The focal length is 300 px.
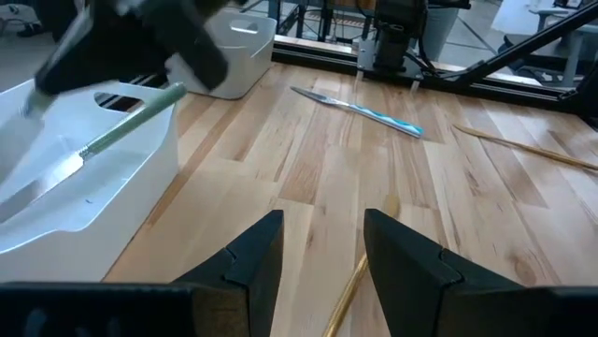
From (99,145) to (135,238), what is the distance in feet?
0.280

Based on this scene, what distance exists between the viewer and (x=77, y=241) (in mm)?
186

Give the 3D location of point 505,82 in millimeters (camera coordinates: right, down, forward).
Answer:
(409, -176, 600)

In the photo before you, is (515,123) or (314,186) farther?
(515,123)

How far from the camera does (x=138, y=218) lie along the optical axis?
25.6cm

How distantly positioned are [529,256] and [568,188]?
16.3 centimetres

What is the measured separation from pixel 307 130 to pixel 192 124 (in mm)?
155

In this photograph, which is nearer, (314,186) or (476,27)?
(314,186)

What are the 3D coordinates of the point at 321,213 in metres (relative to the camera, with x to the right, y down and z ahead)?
(0.021, 0.042, 0.300)

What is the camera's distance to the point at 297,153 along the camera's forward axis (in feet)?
1.233

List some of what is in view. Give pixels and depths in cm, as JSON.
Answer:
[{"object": "green-handled knife", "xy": [103, 141], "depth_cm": 25.9}]

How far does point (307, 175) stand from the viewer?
0.343 meters

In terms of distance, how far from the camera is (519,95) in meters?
0.571

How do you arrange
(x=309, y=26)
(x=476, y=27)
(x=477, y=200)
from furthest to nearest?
(x=476, y=27)
(x=309, y=26)
(x=477, y=200)

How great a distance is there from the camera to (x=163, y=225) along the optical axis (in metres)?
0.268

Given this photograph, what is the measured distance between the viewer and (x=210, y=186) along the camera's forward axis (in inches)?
12.29

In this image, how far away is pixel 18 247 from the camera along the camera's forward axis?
15.1cm

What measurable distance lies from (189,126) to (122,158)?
0.095 metres
